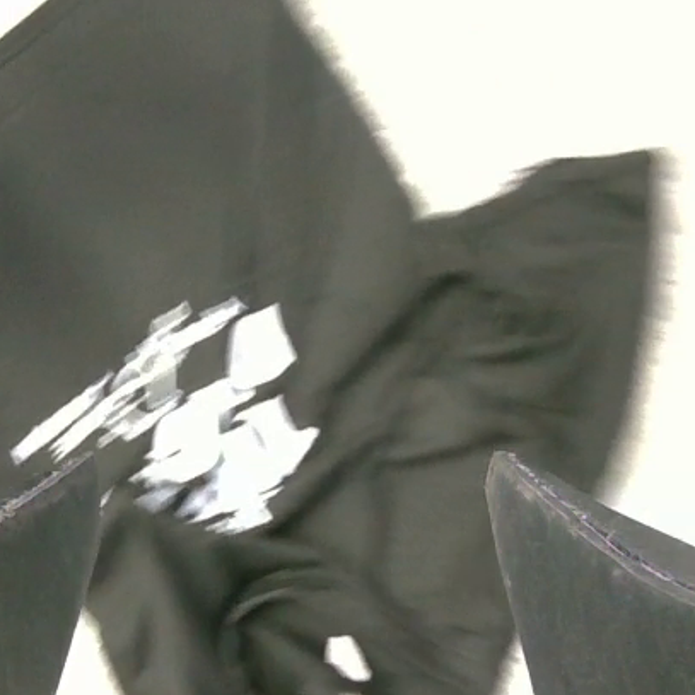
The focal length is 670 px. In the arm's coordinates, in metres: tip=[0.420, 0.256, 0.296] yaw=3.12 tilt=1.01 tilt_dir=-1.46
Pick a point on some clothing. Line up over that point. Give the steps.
Clothing: at (151, 180)
Spot straight below the gripper: (404, 469)
Offset right in the picture ≈ -0.175 m
Offset up in the picture ≈ 0.201 m
Picture right, in the arm's axes = (cos(yaw), sin(yaw)) = (cos(3.12), sin(3.12)) = (-1.000, 0.022)
Picture up, in the arm's axes = (-sin(yaw), cos(yaw)) = (-0.022, -1.000)
Move = offset right × picture right + offset up × picture up = -0.175 × (-1.000, 0.022) + 0.201 × (-0.022, -1.000) = (0.171, -0.205) m
Goal = tip + move = (0.420, 0.256) + (0.171, -0.205) = (0.591, 0.051) m
Distance to move = √(0.171² + (-0.205)²) = 0.267 m
Lined up to begin with (within 0.02 m)? 0.267 ≥ 0.02, so no
